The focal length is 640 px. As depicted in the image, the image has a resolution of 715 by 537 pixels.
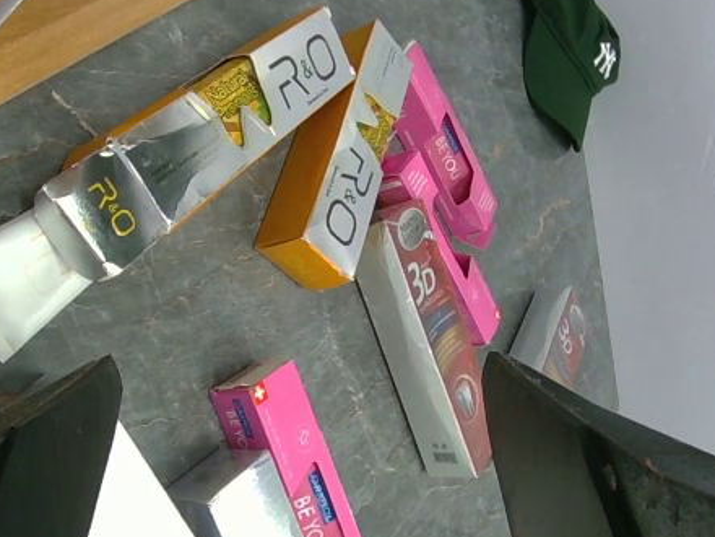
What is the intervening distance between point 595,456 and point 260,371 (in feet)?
0.84

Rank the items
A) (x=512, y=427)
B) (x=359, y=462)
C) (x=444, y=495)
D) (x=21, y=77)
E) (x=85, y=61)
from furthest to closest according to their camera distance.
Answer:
1. (x=444, y=495)
2. (x=359, y=462)
3. (x=85, y=61)
4. (x=21, y=77)
5. (x=512, y=427)

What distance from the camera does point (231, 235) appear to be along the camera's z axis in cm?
36.1

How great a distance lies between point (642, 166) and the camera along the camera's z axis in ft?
2.83

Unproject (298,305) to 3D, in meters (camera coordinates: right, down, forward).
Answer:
(-0.037, 0.023, 0.396)

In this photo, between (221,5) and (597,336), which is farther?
(597,336)

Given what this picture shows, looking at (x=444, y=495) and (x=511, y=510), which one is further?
(x=444, y=495)

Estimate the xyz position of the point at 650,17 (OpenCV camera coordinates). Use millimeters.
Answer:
(382, -328, 871)

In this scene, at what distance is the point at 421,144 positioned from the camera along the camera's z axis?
1.687ft

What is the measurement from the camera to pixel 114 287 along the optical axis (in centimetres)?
29.8

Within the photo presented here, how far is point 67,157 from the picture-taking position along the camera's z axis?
0.29 meters

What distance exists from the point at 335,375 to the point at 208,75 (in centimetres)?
20.0

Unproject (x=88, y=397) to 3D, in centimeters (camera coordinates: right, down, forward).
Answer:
(-5.4, 2.6, 12.2)

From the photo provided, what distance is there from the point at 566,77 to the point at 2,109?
2.113ft

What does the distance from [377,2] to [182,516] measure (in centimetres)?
41.8

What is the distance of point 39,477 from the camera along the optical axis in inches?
3.89

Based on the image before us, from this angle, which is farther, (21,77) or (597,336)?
(597,336)

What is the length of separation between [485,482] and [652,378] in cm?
40.4

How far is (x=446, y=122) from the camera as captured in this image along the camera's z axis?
52.2 cm

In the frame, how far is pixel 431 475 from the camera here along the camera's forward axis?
48.1 centimetres

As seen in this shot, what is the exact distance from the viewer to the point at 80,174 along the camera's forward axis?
252 mm

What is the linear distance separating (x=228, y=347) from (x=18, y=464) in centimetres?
25.7

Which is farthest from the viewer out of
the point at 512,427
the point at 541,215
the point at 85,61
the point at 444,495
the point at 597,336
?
the point at 597,336
